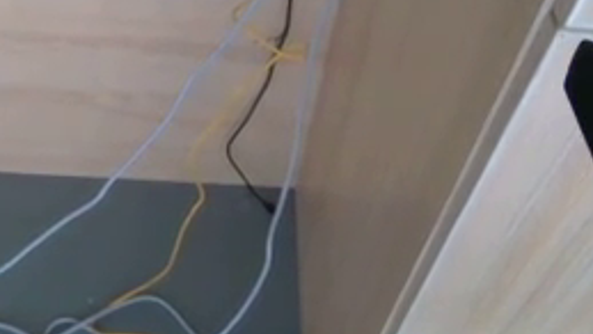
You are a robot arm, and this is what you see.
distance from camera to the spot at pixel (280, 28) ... 41 inches
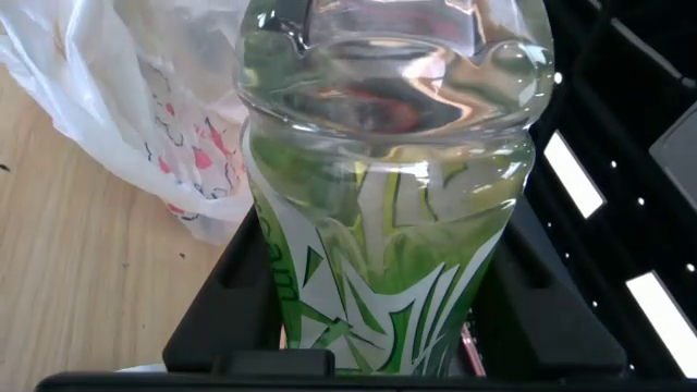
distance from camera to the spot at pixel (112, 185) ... 10 inches
